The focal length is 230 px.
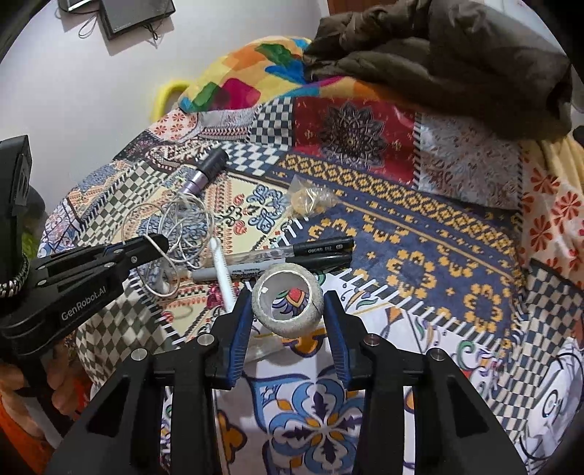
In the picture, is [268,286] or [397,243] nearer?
[268,286]

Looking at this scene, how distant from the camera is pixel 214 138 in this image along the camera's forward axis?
488 millimetres

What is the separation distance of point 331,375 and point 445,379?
0.088 metres

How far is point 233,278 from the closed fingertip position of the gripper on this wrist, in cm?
6.7

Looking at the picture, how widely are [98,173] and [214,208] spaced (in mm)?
412

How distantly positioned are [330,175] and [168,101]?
1242 millimetres

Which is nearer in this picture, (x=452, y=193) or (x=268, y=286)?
(x=268, y=286)

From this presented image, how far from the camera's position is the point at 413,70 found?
0.605ft

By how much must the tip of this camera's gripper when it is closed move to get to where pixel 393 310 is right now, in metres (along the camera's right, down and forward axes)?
(0.075, 0.011, 0.011)

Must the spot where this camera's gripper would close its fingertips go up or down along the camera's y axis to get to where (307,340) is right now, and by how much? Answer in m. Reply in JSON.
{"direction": "down", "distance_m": 0.030}

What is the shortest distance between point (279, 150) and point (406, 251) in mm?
201

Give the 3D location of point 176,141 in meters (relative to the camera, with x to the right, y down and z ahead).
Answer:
(-0.292, -0.268, 0.511)

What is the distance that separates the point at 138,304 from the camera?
18.3 cm

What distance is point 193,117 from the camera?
0.552m

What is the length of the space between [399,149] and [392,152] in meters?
0.011

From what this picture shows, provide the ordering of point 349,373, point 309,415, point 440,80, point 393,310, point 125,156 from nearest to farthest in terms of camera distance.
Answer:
point 349,373
point 309,415
point 393,310
point 440,80
point 125,156

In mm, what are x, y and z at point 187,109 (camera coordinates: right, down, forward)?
(-298, -406, 556)

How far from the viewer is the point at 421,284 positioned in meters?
0.145

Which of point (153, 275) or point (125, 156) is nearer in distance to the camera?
point (153, 275)

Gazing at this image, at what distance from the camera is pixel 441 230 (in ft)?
0.544

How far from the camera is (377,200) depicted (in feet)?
0.655

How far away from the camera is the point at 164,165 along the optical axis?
35.3 centimetres

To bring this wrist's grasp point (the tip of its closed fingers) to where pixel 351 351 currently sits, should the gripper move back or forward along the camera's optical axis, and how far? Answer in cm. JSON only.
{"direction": "back", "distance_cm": 5.7}

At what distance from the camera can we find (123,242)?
14.0 cm

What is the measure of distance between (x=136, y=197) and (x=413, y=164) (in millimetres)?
419

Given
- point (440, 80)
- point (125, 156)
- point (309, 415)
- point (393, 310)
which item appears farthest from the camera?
point (125, 156)

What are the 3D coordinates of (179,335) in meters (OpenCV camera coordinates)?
(-0.087, 0.077, 0.158)
